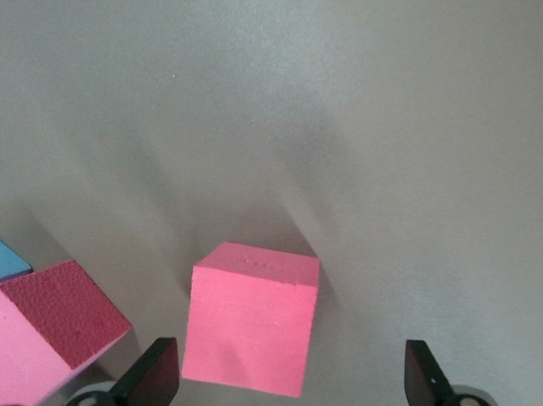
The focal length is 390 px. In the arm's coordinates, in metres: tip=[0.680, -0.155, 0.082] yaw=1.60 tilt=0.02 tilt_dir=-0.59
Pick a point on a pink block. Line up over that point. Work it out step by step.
Pink block: at (254, 295)
Spot straight below the gripper: (295, 336)
Error right in the picture: about -0.019 m
Error up in the picture: about 0.022 m
Picture right, in the arm's axes = (cos(yaw), sin(yaw)) = (cos(1.60), sin(1.60)) = (-0.029, 1.000)
Picture up, in the arm's axes = (-sin(yaw), cos(yaw)) = (-1.000, -0.029)
Move = error right * picture right + error up * picture up = -0.019 * (-0.029, 1.000) + 0.022 * (-1.000, -0.029) = (-0.021, -0.020) m
New position = tip + move = (0.680, -0.155) + (-0.021, -0.020) = (0.659, -0.175) m
Length of the move = sqrt((-0.021)^2 + (-0.020)^2) = 0.029 m
Lined up before the move (within 0.02 m)? 0.029 >= 0.02, so no
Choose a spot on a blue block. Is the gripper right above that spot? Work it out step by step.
Blue block: at (10, 266)
Spot straight below the gripper: (295, 336)
Error right in the picture: about -0.186 m
Error up in the picture: about 0.024 m
Picture right, in the arm's axes = (cos(yaw), sin(yaw)) = (cos(1.60), sin(1.60)) = (-0.029, 1.000)
Picture up, in the arm's axes = (-sin(yaw), cos(yaw)) = (-1.000, -0.029)
Move = error right * picture right + error up * picture up = -0.186 * (-0.029, 1.000) + 0.024 * (-1.000, -0.029) = (-0.019, -0.187) m
New position = tip + move = (0.680, -0.155) + (-0.019, -0.187) = (0.661, -0.342) m
Length of the move = sqrt((-0.019)^2 + (-0.187)^2) = 0.188 m
Lined up (within 0.02 m)? 0.188 >= 0.02, so no
